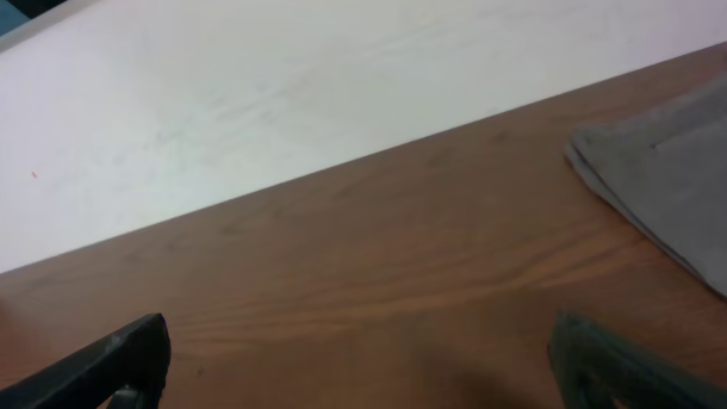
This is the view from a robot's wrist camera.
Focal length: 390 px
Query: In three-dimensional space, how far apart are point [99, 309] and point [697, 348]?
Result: My estimate is 24.9 inches.
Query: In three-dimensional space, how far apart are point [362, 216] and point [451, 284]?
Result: My estimate is 6.6 inches.
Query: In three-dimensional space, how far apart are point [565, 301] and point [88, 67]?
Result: My estimate is 27.4 inches.
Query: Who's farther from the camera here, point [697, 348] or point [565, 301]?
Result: point [565, 301]
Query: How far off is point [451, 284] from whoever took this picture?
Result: It's 13.1 inches away.
